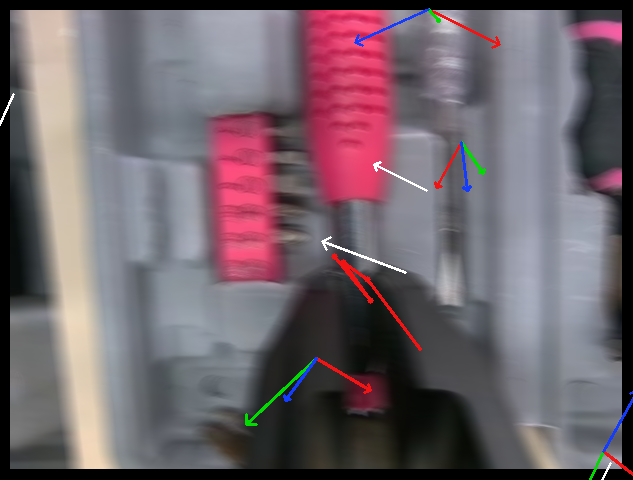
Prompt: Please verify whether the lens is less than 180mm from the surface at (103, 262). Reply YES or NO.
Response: YES

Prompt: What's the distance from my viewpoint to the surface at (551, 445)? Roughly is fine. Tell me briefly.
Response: The distance from the camera to the surface at (551, 445) is 100mm.

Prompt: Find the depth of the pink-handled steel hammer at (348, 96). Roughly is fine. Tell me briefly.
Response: The distance between the lens and the pink-handled steel hammer at (348, 96) is 90mm.

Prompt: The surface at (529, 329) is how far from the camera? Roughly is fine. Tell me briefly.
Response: From the lens, the surface at (529, 329) is about 99mm away.

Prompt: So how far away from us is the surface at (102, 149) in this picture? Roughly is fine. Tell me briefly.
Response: Looking through the camera, the surface at (102, 149) is about 98mm away.

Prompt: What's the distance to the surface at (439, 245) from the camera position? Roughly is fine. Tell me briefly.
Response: The camera is separated from the surface at (439, 245) by 104mm.

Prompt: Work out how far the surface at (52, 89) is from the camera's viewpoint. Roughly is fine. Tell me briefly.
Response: The camera is separated from the surface at (52, 89) by 110mm.

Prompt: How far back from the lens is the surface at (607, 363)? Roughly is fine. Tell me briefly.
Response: Relative to the camera, the surface at (607, 363) sits at a depth of 104mm.

